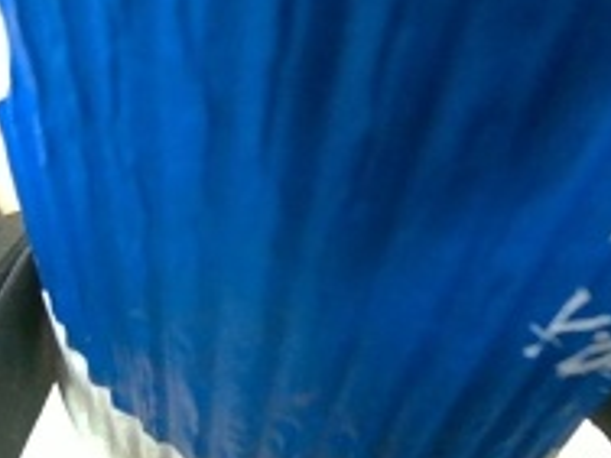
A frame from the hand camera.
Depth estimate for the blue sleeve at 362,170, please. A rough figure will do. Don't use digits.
Four centimetres.
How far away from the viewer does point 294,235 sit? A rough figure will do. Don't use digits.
Five centimetres.
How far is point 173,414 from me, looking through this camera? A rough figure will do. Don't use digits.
Seven centimetres.
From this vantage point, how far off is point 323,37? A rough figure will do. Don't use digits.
Four centimetres.
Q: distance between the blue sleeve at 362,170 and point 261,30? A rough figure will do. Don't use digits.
One centimetre.
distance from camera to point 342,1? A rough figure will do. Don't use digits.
Four centimetres.
